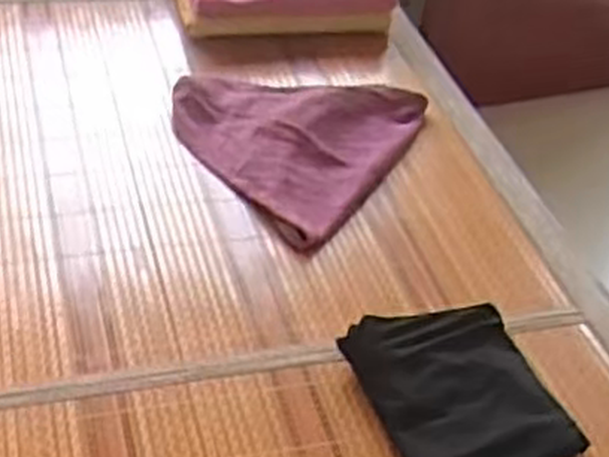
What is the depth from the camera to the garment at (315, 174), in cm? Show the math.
Opposite edges: (171, 112), (423, 125)
Actual span across the view: about 36.0 cm
Span in the image = sqrt((423 - 171)^2 + (125 - 112)^2) = 252 px
Focal length: about 920 px
Distance = focal length * actual span / span in the image = 920 * 36.0 / 252 = 131.4 cm
